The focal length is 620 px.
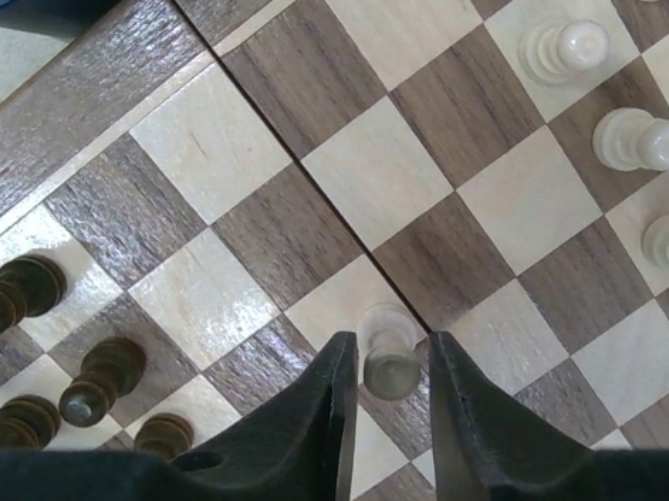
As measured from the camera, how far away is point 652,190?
16.3 centimetres

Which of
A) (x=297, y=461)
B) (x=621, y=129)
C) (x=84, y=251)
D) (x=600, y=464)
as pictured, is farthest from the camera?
(x=84, y=251)

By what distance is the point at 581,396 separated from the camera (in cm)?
17.9

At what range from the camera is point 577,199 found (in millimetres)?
164

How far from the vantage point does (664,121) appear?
135 millimetres

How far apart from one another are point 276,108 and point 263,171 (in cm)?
1.6

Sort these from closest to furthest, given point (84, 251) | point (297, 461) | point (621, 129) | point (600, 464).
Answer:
point (600, 464) → point (297, 461) → point (621, 129) → point (84, 251)

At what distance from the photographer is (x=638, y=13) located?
0.15 meters

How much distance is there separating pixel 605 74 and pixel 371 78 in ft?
0.20

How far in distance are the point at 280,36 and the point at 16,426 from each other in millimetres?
122

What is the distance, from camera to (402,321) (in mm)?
167

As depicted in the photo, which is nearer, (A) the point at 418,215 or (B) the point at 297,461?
(B) the point at 297,461

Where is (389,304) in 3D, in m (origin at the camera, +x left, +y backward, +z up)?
(-0.016, -0.172, -0.015)

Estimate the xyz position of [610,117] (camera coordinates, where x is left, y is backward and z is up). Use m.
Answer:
(-0.071, -0.153, 0.034)

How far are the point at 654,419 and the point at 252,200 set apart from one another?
0.453 ft

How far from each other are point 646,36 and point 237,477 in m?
0.15

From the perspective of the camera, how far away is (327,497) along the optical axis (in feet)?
0.29

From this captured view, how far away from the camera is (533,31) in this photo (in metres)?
0.15

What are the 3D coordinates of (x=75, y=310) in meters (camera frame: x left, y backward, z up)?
(0.070, -0.175, -0.016)

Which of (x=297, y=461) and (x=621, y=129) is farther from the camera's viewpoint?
(x=621, y=129)

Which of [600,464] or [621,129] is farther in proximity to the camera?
[621,129]

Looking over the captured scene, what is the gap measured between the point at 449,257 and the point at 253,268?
0.05 meters

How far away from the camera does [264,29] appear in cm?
15.5
